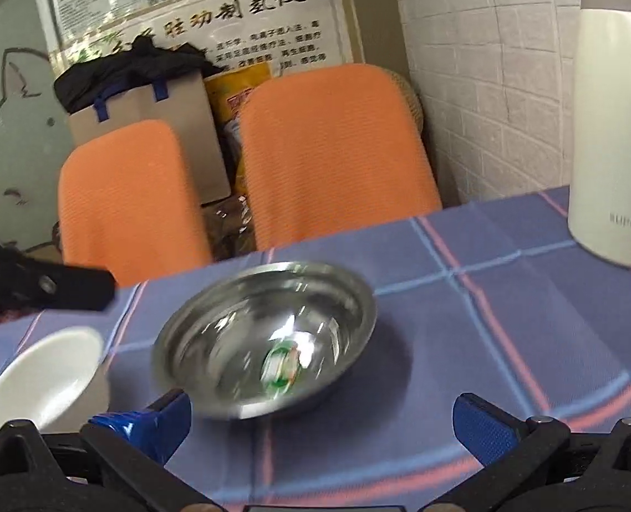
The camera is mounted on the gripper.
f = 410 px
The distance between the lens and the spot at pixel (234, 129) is 112.5 cm.
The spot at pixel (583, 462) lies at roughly 7.1 cm from the camera.
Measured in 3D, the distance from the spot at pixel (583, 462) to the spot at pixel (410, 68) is 126.3 cm.
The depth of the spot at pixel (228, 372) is 27.3 cm.
